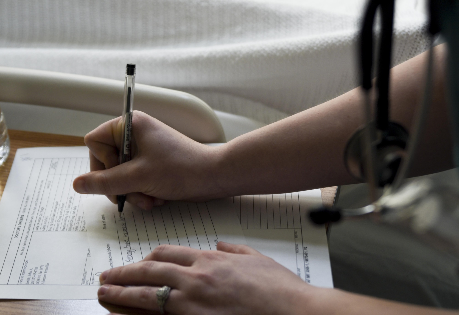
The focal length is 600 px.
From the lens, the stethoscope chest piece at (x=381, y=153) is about 15.4 inches away.
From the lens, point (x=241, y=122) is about 27.0 inches away.
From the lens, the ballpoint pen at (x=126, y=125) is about 21.0 inches away.
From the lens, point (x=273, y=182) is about 21.5 inches away.
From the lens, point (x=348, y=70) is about 26.6 inches away.
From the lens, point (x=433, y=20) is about 14.0 inches away.
